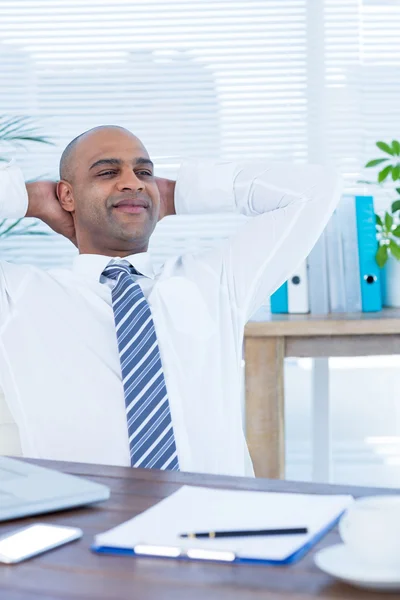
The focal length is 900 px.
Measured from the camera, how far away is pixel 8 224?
3.49 m

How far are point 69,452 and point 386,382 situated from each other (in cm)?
226

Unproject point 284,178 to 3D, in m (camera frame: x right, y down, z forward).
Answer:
(0.21, -0.30, 2.22)

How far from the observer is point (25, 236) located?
3.54 metres

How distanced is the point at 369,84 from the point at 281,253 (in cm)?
157

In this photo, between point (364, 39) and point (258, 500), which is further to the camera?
point (364, 39)

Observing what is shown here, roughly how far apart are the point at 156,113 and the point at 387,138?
90cm

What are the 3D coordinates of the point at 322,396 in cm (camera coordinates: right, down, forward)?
(42, 33, 305)

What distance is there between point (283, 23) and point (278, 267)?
5.48 ft

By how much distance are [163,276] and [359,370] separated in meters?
1.96

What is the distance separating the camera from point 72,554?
87cm

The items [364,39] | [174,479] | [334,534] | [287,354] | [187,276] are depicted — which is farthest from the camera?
[364,39]

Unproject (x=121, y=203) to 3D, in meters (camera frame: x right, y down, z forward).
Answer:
(-0.19, -0.23, 2.15)

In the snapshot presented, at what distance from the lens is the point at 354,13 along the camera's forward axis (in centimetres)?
338

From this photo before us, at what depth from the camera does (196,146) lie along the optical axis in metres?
3.52

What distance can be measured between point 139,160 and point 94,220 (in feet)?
0.61

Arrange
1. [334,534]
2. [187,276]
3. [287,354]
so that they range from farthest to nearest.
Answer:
[287,354] > [187,276] > [334,534]

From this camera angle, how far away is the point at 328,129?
3.41 metres

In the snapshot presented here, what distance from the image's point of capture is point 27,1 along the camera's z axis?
355 centimetres

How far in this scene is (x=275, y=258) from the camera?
6.76 feet

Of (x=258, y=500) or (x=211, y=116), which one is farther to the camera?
(x=211, y=116)

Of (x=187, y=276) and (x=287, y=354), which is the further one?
(x=287, y=354)

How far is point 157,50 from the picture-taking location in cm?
352
